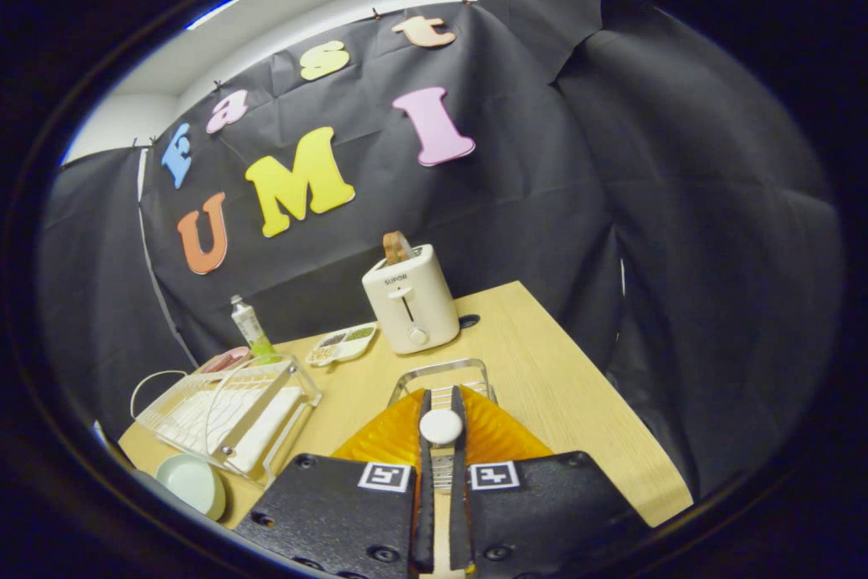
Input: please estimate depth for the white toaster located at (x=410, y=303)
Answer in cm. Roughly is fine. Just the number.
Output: 39
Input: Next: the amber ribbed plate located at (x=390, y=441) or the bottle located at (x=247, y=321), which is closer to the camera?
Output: amber ribbed plate
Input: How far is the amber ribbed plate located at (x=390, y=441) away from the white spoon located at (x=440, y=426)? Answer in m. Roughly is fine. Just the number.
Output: 0.02
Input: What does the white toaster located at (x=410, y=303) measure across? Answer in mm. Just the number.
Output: 121
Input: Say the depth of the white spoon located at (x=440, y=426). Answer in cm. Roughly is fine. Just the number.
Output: 9
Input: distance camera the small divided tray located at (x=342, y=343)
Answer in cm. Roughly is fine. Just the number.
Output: 53
